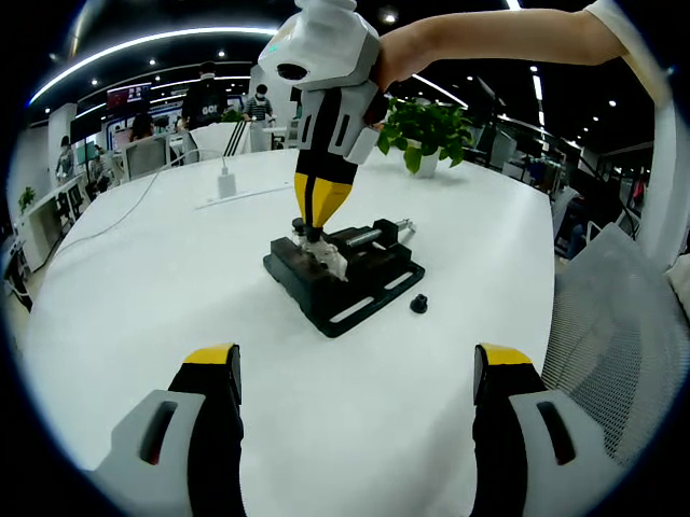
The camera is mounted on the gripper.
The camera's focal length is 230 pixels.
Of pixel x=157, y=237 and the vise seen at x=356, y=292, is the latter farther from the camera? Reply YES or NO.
NO
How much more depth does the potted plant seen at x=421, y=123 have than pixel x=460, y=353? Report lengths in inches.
about 19.1 in
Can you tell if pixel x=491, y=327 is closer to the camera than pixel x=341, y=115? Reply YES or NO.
NO
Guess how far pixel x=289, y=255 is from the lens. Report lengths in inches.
about 8.2 in
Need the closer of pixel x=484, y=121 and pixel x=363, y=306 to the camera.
pixel x=363, y=306
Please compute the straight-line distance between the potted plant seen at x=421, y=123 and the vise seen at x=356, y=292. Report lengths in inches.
about 26.9 in
